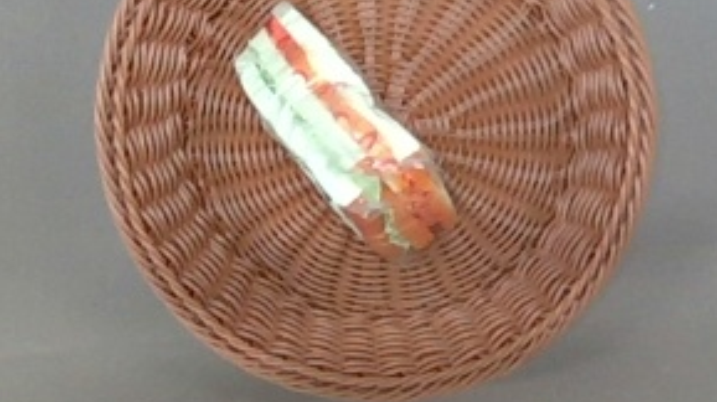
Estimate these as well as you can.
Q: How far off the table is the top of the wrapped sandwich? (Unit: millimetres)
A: Its top is 62 mm up.
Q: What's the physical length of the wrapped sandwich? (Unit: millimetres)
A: Looks like 147 mm.
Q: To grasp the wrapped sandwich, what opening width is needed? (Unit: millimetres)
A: Roughly 50 mm.
